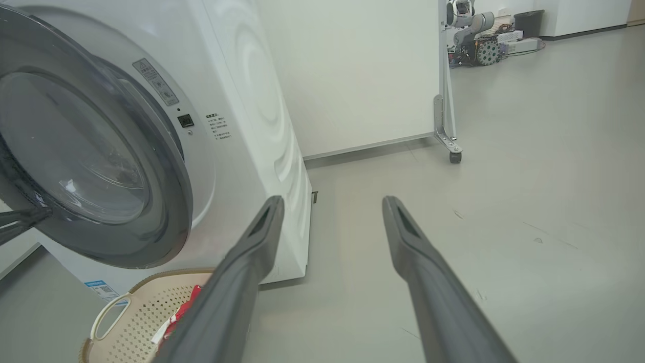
[INFO] the washing machine located at column 241, row 99 observed depth (cm): 47.2
[INFO] pixel column 387, row 38 range from camera (cm): 86.5
[INFO] pixel column 378, row 150 distance from lens (cm): 122.9
[INFO] pixel column 413, row 157 range from camera (cm): 107.4
[INFO] range to pixel column 541, row 245 (cm): 56.5
[INFO] pixel column 484, row 257 or pixel column 457, row 158 farther away: pixel column 457, row 158
[INFO] 3D dist pixel column 378, row 150 to the washing machine located at column 241, row 99 (cm): 86.3
[INFO] depth of pixel column 379, row 248 (cm): 68.9
